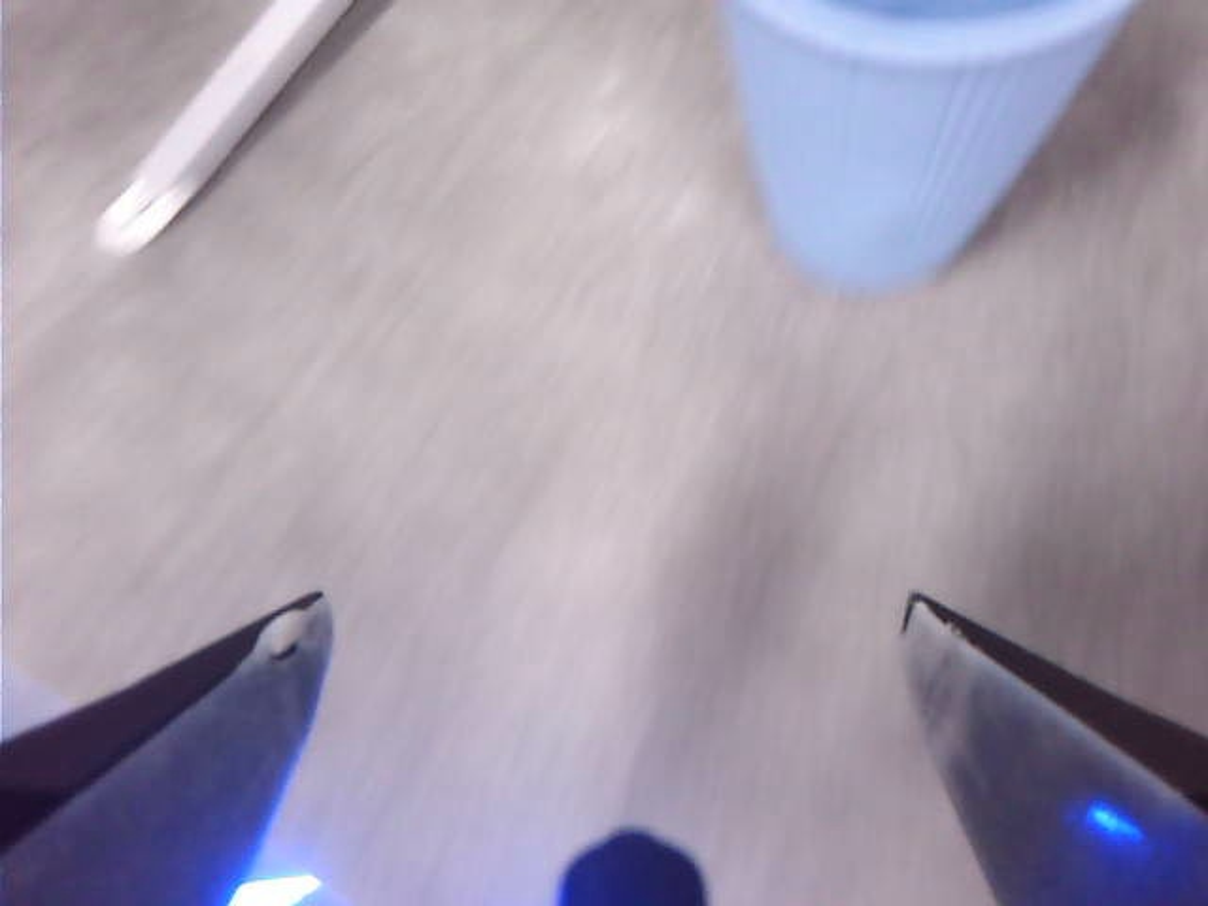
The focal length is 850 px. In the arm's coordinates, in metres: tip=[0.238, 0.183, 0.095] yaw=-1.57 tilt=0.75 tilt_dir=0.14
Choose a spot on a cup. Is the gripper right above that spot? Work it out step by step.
Cup: at (906, 133)
Going straight down, the gripper lands at: (657, 677)
Gap right in the picture ≈ 0.055 m
Gap up in the picture ≈ 0.097 m
Picture right, in the arm's axes = (cos(yaw), sin(yaw)) = (cos(-1.57), sin(-1.57)) = (0.001, -1.000)
Picture up, in the arm's axes = (-sin(yaw), cos(yaw)) = (1.000, 0.001)
Move = gap right × picture right + gap up × picture up = 0.055 × (0.001, -1.000) + 0.097 × (1.000, 0.001) = (0.097, -0.055) m
New position = tip + move = (0.238, 0.183) + (0.097, -0.055) = (0.335, 0.128) m
Distance to move = √(0.097² + (-0.055)²) = 0.112 m
Lined up (within 0.02 m)? 0.112 ≥ 0.02, so no
